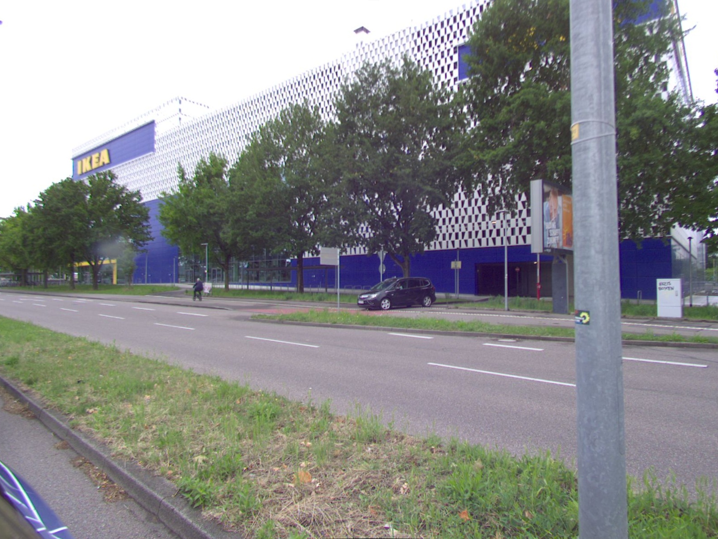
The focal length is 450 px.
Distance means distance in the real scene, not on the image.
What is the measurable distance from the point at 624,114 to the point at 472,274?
42.1 meters

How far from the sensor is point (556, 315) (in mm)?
18339

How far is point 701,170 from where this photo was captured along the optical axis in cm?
1918

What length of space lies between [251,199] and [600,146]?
121ft

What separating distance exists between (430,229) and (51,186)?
56.8 m

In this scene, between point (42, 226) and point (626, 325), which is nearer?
point (626, 325)

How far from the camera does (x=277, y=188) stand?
115 ft

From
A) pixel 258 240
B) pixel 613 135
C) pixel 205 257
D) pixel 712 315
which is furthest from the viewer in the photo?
pixel 205 257

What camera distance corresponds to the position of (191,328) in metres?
15.3

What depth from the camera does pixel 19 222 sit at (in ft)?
238

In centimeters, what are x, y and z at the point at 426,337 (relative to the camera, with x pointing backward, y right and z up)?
(-1260, 191, -187)

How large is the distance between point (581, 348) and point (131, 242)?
65.1 m

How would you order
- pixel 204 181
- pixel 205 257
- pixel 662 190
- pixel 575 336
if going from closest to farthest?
pixel 575 336 < pixel 662 190 < pixel 204 181 < pixel 205 257

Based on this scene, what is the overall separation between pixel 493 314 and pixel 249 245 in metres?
27.8

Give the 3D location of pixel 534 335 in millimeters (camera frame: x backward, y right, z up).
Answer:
(-12301, 4892, -1779)

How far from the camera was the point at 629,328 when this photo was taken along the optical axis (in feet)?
44.9

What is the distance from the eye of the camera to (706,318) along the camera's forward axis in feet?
53.0

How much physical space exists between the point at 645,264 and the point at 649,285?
1593 mm

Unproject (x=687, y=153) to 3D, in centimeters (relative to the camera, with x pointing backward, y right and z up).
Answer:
(-1903, 1437, 493)

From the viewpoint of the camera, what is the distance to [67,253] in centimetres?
6257

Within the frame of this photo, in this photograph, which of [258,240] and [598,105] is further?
[258,240]

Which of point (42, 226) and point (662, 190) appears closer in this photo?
point (662, 190)

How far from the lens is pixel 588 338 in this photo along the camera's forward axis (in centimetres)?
1164
